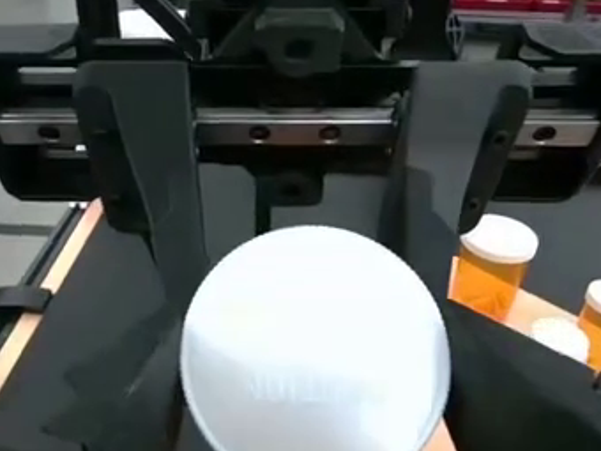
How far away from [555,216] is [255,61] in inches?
20.81

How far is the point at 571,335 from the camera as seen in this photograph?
299 millimetres

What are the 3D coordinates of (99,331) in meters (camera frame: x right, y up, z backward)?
(-0.156, -0.082, -0.432)

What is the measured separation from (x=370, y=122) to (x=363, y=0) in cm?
3.4

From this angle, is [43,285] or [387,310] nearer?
[387,310]

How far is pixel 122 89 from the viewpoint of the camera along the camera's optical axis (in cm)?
13.6

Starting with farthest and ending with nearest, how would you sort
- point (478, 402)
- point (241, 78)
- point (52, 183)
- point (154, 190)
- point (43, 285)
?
point (43, 285) → point (52, 183) → point (241, 78) → point (154, 190) → point (478, 402)

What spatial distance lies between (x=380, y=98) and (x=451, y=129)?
0.031 m

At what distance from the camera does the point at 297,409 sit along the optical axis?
9.0 centimetres

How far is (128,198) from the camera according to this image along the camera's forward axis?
15.3 cm

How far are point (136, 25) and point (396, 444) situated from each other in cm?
64.4

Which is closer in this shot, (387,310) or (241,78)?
(387,310)

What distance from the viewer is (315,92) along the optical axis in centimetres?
16.3

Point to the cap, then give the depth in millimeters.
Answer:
(317,352), 94 millimeters

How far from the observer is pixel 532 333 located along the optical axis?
0.299m

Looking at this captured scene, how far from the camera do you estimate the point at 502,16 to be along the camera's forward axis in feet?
14.360

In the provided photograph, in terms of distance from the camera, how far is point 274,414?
0.090 m

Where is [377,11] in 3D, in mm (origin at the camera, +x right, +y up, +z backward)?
(21, 60, -162)
